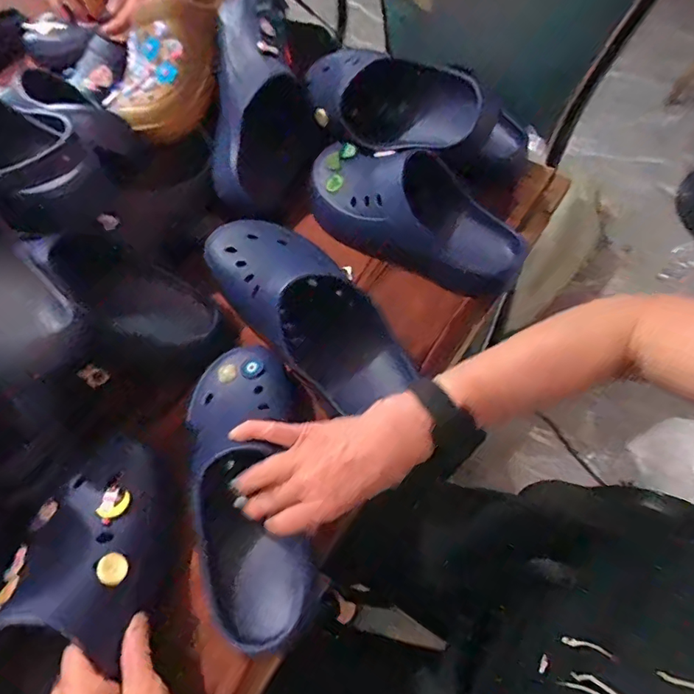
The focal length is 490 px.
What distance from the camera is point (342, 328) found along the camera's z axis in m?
0.47

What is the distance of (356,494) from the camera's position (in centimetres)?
36.9

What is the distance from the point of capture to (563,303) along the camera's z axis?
1340mm

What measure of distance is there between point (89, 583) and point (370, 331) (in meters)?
0.30

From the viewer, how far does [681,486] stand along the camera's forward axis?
0.88 m

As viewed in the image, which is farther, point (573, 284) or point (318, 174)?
point (573, 284)

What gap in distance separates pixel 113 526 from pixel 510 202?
0.57 meters

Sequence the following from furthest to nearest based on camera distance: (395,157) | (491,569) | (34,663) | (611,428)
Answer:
(611,428)
(395,157)
(491,569)
(34,663)

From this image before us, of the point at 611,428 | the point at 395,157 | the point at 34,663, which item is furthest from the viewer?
the point at 611,428

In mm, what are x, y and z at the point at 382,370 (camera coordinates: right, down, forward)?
(35, 23, 477)

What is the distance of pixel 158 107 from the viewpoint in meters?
0.53

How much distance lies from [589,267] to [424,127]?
2.835ft

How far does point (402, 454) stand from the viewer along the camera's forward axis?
0.37 metres

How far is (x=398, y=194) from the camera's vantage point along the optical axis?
1.758 feet

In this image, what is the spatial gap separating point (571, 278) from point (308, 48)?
0.88m

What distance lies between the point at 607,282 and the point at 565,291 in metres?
0.10

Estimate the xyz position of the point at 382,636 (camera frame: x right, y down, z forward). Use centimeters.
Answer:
(3.2, 25.9, 43.8)

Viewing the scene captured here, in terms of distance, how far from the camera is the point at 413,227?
551 millimetres

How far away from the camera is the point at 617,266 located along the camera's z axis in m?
1.24

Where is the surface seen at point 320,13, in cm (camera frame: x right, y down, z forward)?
(-6.1, -76.0, 111.6)

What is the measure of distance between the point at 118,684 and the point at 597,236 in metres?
1.27

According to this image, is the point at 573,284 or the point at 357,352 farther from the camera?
the point at 573,284
